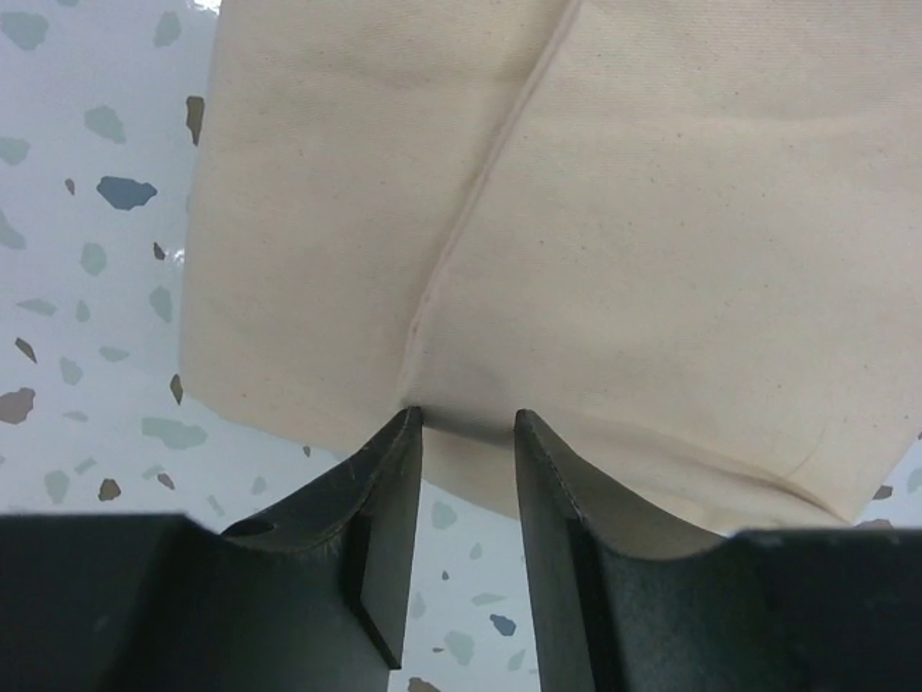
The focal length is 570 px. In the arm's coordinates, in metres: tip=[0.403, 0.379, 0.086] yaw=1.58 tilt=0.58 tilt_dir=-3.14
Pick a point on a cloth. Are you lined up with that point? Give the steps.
Cloth: pixel (625, 219)
Where the gripper would land: (467, 388)
Error right in the picture: about 0.043 m
Error up in the picture: about 0.052 m
Picture right, in the arm's axes = (cos(yaw), sin(yaw)) = (cos(1.58), sin(1.58)) = (-0.009, 1.000)
Picture up, in the arm's axes = (-sin(yaw), cos(yaw)) = (-1.000, -0.009)
Move = error right * picture right + error up * picture up = 0.043 * (-0.009, 1.000) + 0.052 * (-1.000, -0.009) = (-0.052, 0.043) m
Target = tip + move = (0.403, 0.379) + (-0.052, 0.043) = (0.351, 0.422) m
Length of the move = sqrt((-0.052)^2 + 0.043^2) = 0.067 m
Lined up (within 0.02 m)? 0.067 >= 0.02, so no
